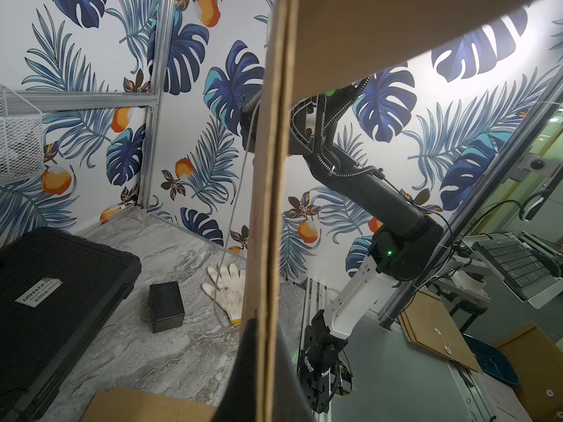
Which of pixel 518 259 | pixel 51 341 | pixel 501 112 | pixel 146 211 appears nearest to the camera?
pixel 51 341

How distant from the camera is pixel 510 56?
22.60 inches

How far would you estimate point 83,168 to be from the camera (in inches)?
25.01

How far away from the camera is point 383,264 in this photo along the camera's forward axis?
481mm

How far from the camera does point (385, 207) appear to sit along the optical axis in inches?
16.58

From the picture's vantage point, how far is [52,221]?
609 millimetres

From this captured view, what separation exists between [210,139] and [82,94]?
1.191 ft

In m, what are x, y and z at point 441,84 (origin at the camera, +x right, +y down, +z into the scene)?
(0.405, -0.302, 0.618)

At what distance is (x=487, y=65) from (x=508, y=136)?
0.579 ft

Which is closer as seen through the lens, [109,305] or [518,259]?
[109,305]

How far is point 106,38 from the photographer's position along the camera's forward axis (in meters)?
0.541

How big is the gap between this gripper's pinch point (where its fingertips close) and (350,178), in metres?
0.322

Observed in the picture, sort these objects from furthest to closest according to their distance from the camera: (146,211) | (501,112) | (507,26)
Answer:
(146,211), (501,112), (507,26)

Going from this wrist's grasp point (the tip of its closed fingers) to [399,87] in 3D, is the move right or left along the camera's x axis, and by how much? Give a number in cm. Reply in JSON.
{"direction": "right", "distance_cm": 31.8}

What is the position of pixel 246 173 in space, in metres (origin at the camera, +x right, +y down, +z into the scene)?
(-0.125, -0.126, 0.821)

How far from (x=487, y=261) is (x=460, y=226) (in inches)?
3.98

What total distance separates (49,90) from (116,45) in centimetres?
20.6

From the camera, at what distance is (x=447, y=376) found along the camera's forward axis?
81.5 cm

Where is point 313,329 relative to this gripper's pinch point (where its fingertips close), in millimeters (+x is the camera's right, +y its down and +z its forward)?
(86, 236, 526)

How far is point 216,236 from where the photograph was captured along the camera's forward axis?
0.953 meters

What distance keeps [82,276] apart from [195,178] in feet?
1.513

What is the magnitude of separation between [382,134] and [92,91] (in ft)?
2.583

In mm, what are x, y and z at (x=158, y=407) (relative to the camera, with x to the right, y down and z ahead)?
(-237, 353, 455)

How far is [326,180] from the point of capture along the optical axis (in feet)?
1.246

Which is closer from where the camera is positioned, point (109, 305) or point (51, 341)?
point (51, 341)

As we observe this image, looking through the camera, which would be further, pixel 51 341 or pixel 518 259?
pixel 518 259

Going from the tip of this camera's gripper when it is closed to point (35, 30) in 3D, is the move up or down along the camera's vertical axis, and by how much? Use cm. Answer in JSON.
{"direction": "up", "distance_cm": 36.9}
